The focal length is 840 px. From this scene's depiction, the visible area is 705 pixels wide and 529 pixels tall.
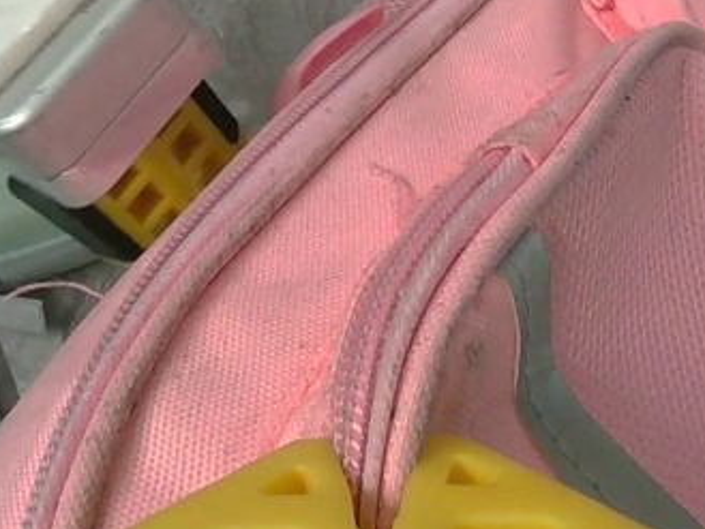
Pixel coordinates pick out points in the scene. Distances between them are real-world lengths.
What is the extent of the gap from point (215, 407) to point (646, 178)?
0.07 m

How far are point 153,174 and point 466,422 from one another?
0.14 m

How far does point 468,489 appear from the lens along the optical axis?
80 mm

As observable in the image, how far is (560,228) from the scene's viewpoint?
11.4 centimetres

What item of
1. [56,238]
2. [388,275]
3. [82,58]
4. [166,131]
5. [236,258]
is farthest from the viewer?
[56,238]

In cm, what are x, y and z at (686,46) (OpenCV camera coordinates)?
(5.5, -3.6, 13.4)

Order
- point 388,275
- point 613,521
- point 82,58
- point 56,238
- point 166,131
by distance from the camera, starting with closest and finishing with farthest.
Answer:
point 613,521 → point 388,275 → point 82,58 → point 166,131 → point 56,238

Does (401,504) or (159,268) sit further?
(159,268)

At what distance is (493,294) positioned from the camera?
102 mm

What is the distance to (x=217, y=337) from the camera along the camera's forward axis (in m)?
0.11

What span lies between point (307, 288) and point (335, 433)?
3.3 cm

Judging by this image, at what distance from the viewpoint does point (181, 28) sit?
162 mm

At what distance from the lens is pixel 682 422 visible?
0.411 ft

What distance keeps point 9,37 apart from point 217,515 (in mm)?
107

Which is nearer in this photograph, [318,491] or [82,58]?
[318,491]

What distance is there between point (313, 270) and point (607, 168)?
45 millimetres

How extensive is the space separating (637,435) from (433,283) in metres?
0.05

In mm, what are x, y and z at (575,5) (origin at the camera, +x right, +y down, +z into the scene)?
(47, -55, 171)

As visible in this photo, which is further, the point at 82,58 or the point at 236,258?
the point at 82,58

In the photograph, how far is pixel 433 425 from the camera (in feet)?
0.30

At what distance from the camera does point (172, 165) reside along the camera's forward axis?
0.22 metres

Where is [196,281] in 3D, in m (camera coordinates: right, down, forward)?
(-0.021, 0.002, 0.115)

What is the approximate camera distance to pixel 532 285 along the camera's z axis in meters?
0.11
